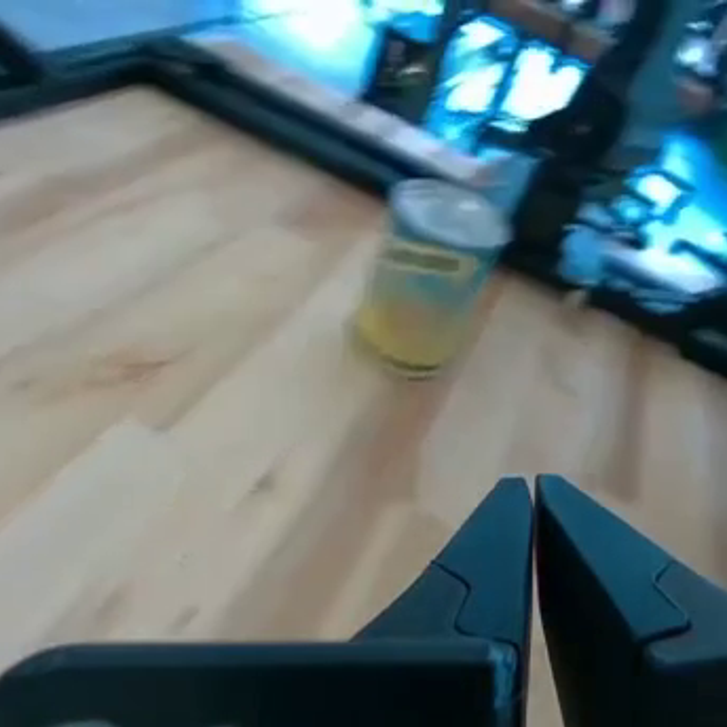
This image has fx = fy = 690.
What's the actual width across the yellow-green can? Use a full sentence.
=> To grasp the yellow-green can, the gripper must open about 6.1 cm.
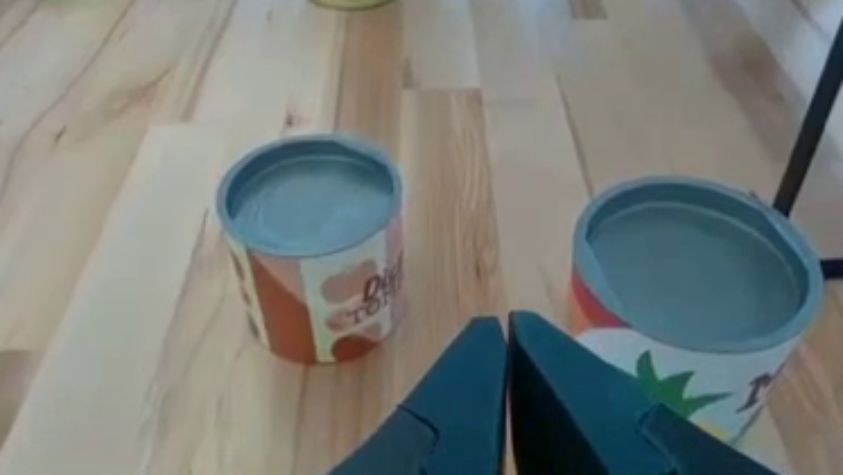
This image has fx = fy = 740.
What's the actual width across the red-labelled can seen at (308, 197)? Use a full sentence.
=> To grasp the red-labelled can seen at (308, 197), the gripper must open about 5.7 cm.
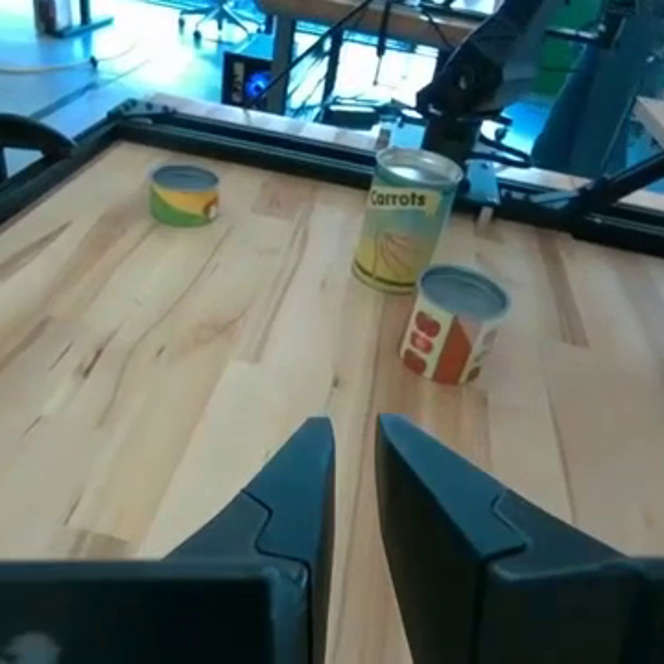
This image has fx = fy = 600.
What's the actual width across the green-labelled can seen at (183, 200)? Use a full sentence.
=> To grasp the green-labelled can seen at (183, 200), the gripper must open about 5.9 cm.
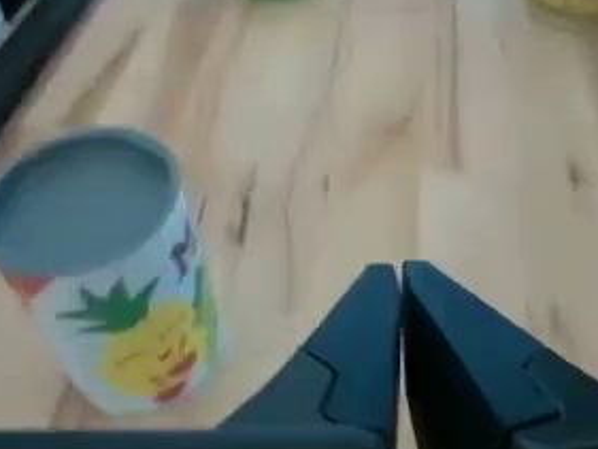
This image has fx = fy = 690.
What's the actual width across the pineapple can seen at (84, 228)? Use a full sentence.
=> To grasp the pineapple can seen at (84, 228), the gripper must open about 5.7 cm.
